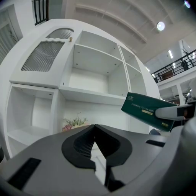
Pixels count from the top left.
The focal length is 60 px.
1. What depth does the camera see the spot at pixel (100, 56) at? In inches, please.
15.0
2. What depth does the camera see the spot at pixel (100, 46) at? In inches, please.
21.2
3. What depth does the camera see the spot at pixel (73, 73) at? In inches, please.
19.0
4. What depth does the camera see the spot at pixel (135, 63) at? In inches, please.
23.4
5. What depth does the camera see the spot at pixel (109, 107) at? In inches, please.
21.8
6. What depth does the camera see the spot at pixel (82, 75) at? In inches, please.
20.3
